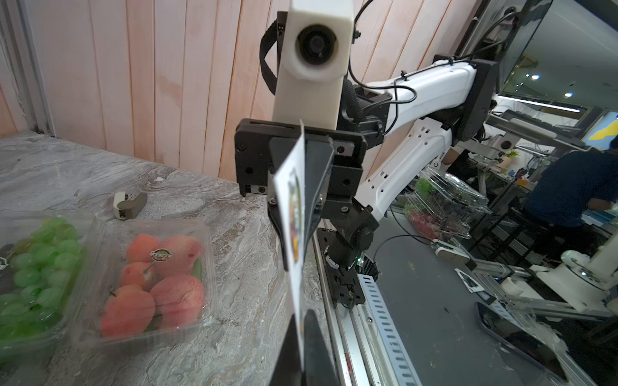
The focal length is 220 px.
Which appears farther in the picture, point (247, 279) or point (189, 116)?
point (189, 116)

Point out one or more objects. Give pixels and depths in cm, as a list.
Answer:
- stickered apple box (156, 277): 28.4 cm
- small grey-white gadget (129, 203): 40.0 cm

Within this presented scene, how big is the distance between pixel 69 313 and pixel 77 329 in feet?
0.077

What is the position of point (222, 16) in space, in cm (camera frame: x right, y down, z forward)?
(-18.7, -39.4, 50.2)

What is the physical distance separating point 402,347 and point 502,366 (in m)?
0.215

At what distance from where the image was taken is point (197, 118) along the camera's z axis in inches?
23.44

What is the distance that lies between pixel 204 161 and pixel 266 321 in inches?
19.20

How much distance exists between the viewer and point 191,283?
0.923 ft

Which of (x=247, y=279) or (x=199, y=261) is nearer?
(x=199, y=261)

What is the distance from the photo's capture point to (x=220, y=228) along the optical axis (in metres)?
0.457

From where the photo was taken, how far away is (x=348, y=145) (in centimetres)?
15.6

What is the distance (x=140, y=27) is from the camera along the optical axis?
1.621ft

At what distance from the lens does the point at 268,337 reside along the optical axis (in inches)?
12.35

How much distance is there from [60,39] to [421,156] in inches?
32.08

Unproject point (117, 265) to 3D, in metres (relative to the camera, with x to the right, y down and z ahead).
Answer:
(-0.245, 0.084, 0.285)

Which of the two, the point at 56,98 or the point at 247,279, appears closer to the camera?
the point at 247,279

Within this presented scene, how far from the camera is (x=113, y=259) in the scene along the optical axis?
285 millimetres

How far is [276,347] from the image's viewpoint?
30.7 centimetres
